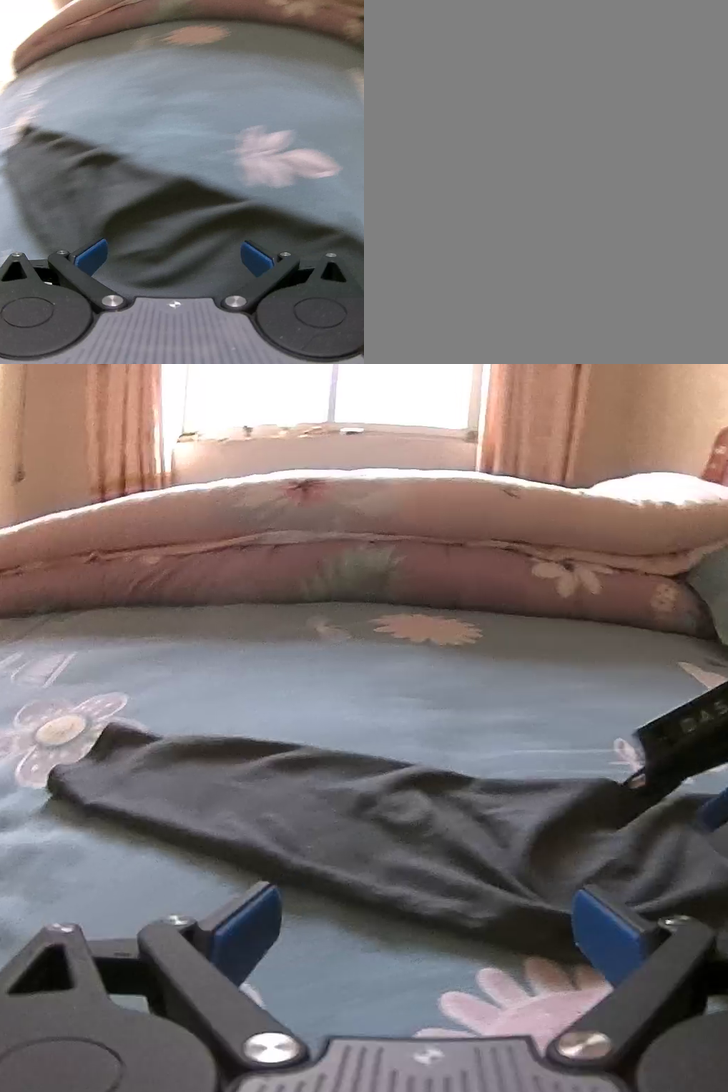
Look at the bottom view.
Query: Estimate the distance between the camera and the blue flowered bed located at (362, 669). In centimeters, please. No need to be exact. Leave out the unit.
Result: 56
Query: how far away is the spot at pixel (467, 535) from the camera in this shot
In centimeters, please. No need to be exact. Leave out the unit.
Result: 81
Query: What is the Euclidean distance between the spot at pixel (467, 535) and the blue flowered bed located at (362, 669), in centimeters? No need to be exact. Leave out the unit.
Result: 39
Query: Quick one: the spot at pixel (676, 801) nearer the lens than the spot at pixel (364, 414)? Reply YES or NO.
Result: YES.
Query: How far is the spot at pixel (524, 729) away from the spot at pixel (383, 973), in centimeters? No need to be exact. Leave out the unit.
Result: 29
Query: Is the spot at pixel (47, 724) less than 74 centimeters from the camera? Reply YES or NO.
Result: YES.
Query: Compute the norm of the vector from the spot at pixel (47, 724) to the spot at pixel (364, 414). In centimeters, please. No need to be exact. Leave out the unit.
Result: 224
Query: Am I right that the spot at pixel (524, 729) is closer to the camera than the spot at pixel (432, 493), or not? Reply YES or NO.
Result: YES.
